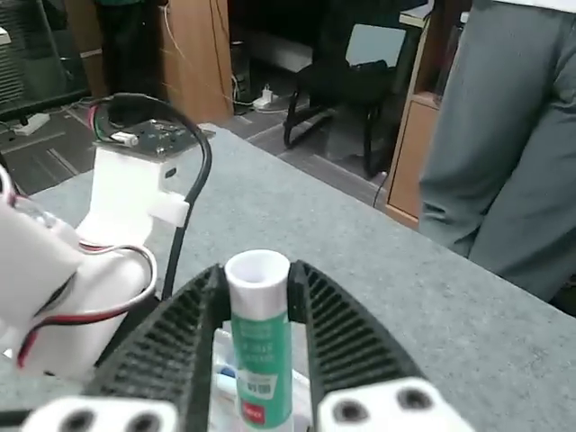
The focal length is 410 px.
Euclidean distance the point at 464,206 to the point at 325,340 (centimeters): 90.4
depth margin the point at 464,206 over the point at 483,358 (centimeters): 50.0
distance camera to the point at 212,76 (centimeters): 189.4
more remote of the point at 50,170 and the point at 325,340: point at 50,170
